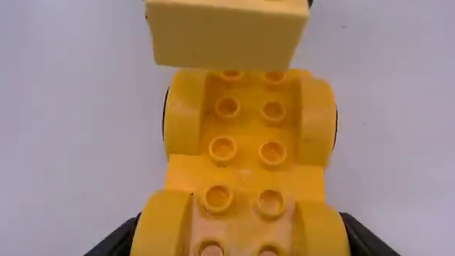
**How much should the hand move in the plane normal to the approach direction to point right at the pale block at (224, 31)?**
I'd say 0.4 cm left and 6.3 cm up.

